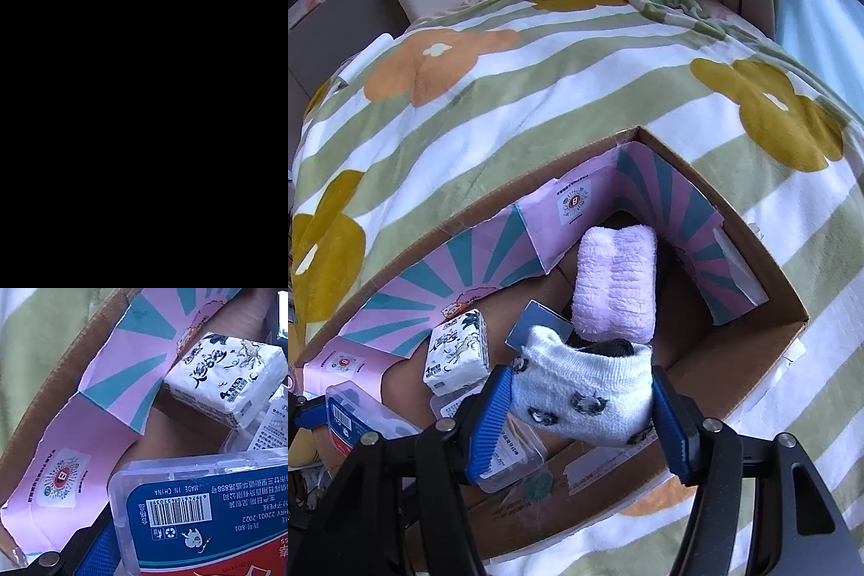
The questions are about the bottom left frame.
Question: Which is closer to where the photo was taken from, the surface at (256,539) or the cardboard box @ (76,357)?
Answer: surface at (256,539)

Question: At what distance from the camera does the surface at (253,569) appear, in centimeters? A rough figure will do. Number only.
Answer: 9

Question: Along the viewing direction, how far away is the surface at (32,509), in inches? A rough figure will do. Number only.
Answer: 5

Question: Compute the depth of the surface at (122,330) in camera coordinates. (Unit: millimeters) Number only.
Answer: 117

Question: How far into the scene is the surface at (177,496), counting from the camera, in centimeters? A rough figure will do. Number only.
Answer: 9

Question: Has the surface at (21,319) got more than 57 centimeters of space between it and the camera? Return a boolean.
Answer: False

